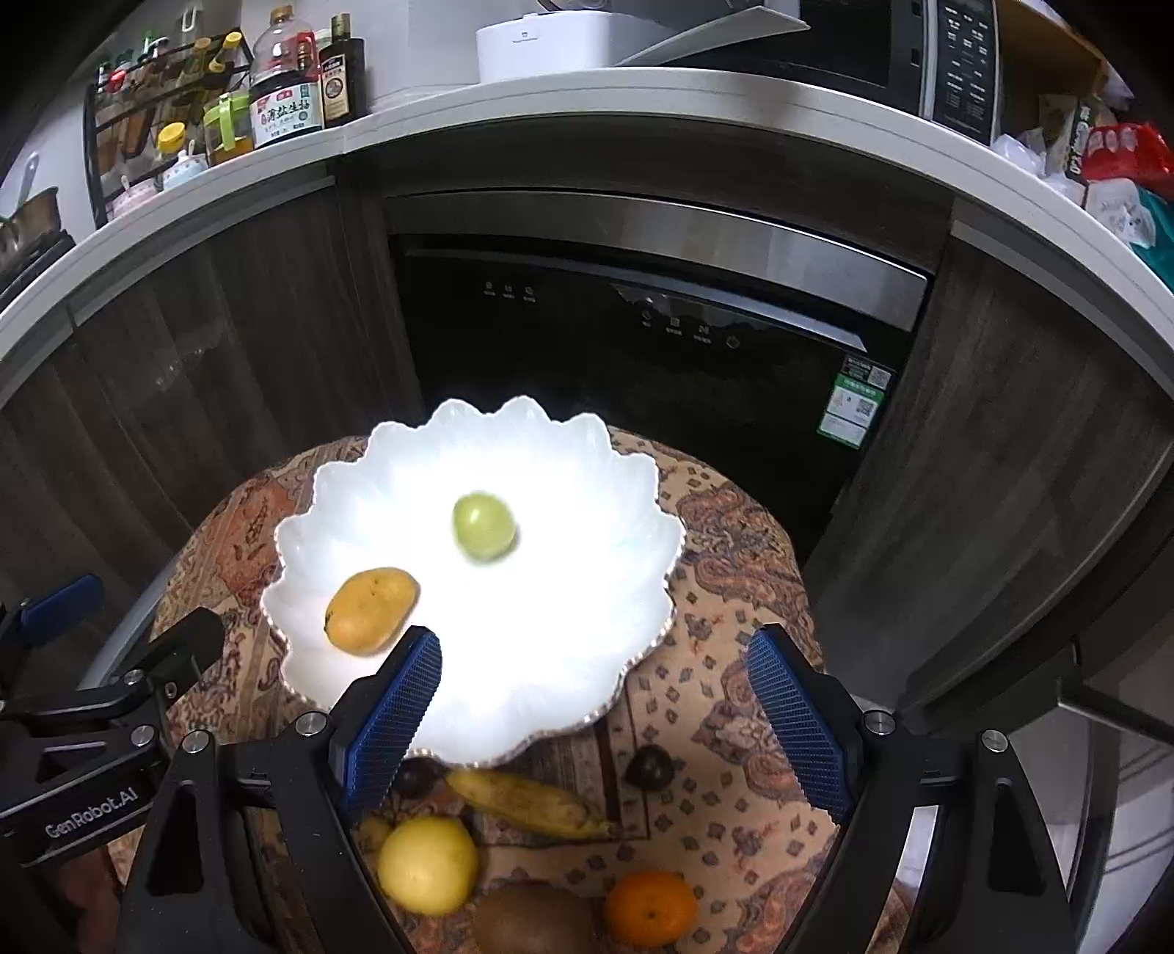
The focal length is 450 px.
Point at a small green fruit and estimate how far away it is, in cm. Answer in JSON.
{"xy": [482, 526], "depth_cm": 30.3}
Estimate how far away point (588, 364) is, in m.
0.466
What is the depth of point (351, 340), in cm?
53.9
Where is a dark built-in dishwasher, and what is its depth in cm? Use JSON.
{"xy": [660, 346], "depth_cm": 40.8}
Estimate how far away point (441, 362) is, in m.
0.582
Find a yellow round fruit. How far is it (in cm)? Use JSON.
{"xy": [427, 864], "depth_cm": 16.0}
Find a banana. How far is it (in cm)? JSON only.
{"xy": [529, 800], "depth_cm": 20.6}
